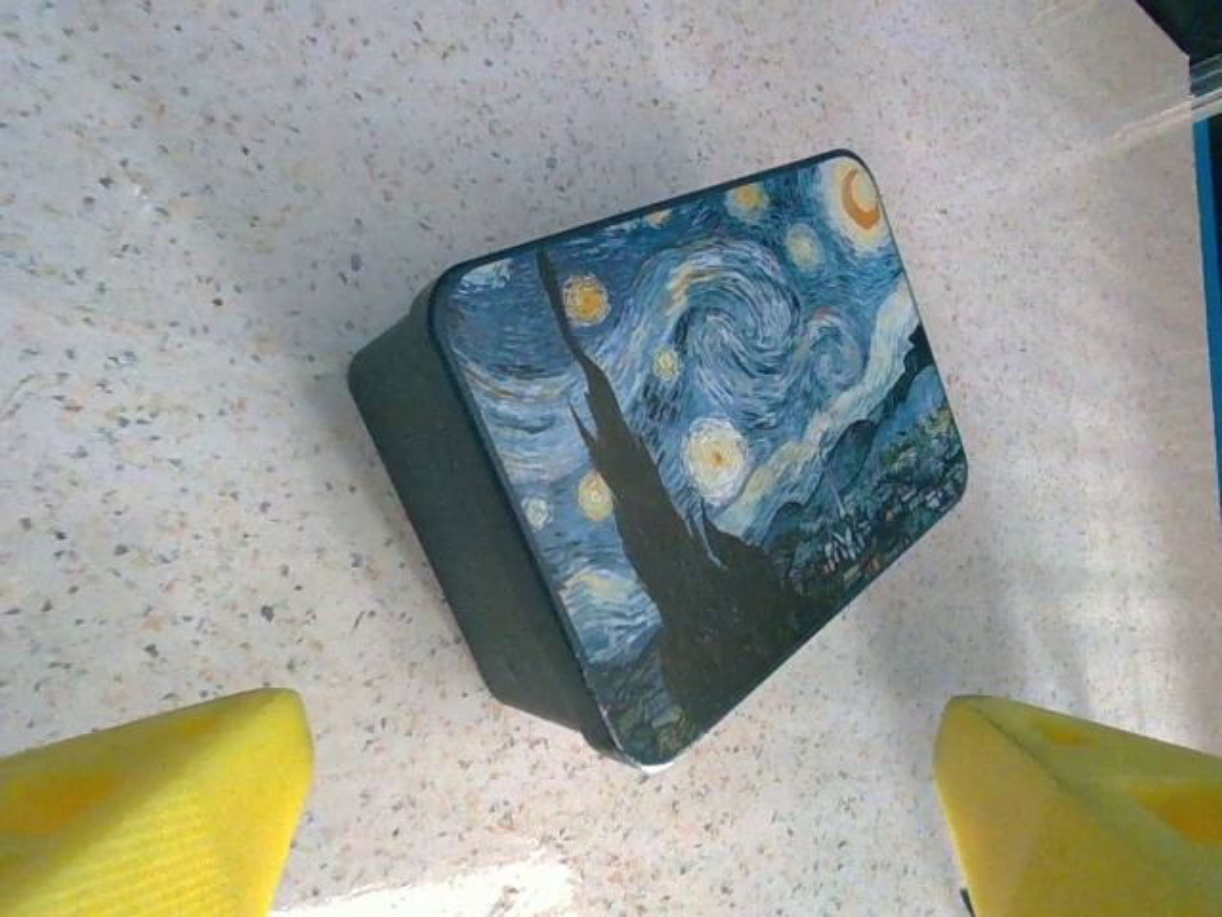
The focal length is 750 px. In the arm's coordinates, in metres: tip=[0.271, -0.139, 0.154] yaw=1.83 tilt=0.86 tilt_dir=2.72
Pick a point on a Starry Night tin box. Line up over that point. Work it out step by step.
Starry Night tin box: at (663, 428)
Where the gripper would land: (322, 640)
Gap right in the image ~ 0.060 m
Gap up in the image ~ 0.056 m
Image right, in the arm's axes = (cos(yaw), sin(yaw)) = (cos(1.83), sin(1.83)) = (-0.256, 0.967)
Image up, in the arm's axes = (-sin(yaw), cos(yaw)) = (-0.967, -0.256)
Move = gap right * image right + gap up * image up = 0.060 * (-0.256, 0.967) + 0.056 * (-0.967, -0.256) = (-0.070, 0.044) m
New position = tip + move = (0.271, -0.139) + (-0.070, 0.044) = (0.201, -0.095) m
Length of the move = sqrt((-0.070)**2 + 0.044**2) = 0.083 m
Already lined up (within 0.02 m)? 0.083 >= 0.02, so no
